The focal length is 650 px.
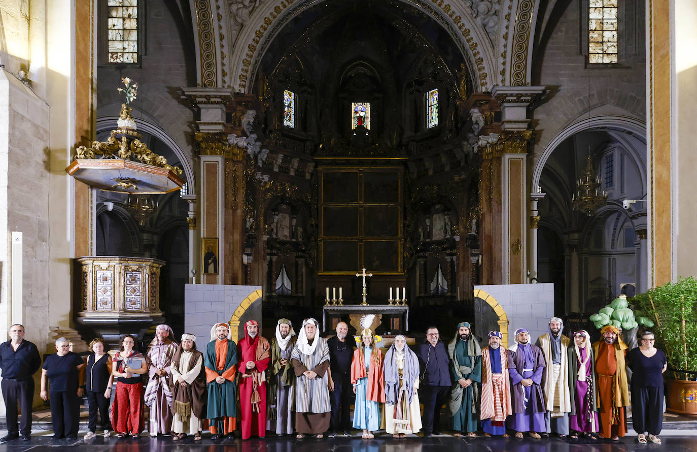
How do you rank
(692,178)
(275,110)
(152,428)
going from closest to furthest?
(152,428) → (692,178) → (275,110)

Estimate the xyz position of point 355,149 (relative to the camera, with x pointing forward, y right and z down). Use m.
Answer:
(21.25, 0.22, -2.50)

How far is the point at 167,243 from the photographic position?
2388 cm

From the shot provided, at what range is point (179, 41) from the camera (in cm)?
1717

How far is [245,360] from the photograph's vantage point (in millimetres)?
8008

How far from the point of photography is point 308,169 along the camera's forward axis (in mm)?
21188

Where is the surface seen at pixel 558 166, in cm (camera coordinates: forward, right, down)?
(2211, 714, -203)

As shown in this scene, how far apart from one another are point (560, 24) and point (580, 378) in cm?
1198

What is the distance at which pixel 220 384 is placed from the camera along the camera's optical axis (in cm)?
789

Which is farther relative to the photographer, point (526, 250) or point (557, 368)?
point (526, 250)

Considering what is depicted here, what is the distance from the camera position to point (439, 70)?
19.8 m

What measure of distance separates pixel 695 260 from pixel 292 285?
13.0 m

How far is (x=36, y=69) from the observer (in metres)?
9.30

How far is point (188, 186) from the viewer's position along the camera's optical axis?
16734 mm

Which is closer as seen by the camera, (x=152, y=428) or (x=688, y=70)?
(x=152, y=428)

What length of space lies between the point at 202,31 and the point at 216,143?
2806 millimetres

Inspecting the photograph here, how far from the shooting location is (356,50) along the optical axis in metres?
21.8

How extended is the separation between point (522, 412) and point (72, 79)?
786 cm

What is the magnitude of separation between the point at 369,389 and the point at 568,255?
17265mm

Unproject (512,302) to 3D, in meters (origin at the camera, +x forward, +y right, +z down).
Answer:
(9.79, 2.47, 1.15)

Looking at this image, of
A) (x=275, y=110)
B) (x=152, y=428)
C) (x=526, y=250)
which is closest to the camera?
(x=152, y=428)

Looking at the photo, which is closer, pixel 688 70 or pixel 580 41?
pixel 688 70

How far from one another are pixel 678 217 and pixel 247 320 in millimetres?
6990
